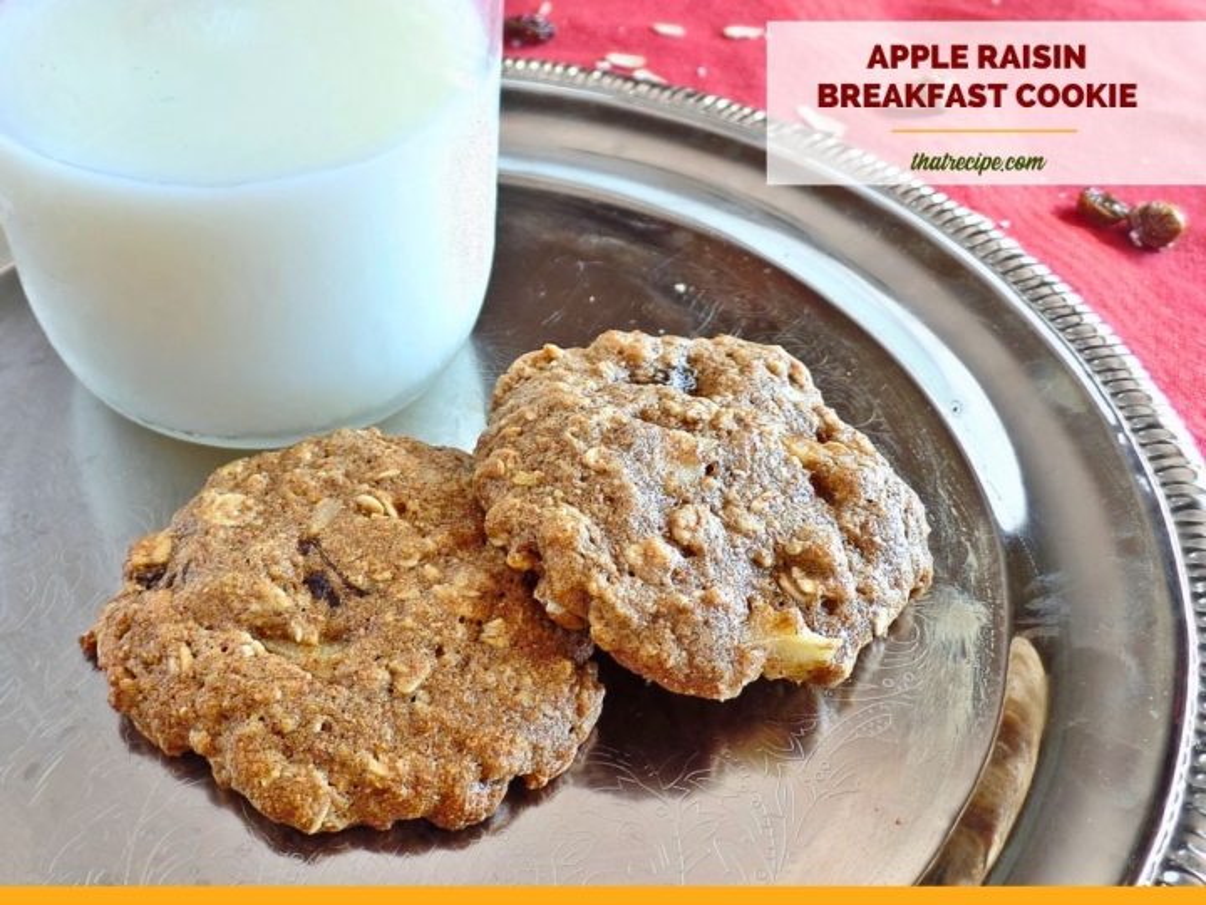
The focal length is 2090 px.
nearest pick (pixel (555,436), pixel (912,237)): pixel (555,436)
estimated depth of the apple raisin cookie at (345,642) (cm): 31.5
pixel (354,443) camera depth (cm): 34.2
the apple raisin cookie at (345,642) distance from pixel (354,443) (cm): 4.0
